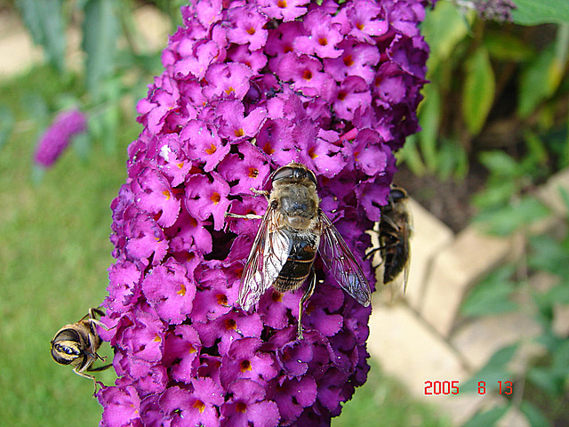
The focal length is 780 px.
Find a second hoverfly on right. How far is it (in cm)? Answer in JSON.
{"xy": [394, 237], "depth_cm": 9.7}
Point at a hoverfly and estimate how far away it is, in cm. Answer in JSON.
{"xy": [296, 244], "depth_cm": 8.6}
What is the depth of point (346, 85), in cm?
8.9
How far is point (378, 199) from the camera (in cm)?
8.9
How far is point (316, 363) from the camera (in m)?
0.08
